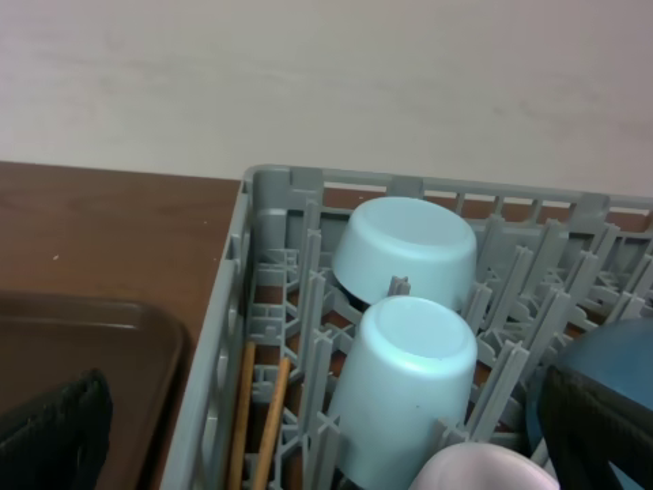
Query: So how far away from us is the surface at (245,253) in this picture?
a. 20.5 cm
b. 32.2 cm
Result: b. 32.2 cm
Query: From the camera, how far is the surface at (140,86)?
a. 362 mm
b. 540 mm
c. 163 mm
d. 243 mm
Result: b. 540 mm
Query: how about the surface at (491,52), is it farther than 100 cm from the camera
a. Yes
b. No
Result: b. No
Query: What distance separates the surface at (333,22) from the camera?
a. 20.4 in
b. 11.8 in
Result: a. 20.4 in
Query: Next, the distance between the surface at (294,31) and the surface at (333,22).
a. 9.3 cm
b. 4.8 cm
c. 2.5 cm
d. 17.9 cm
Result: b. 4.8 cm
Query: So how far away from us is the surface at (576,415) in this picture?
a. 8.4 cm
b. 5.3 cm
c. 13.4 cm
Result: a. 8.4 cm
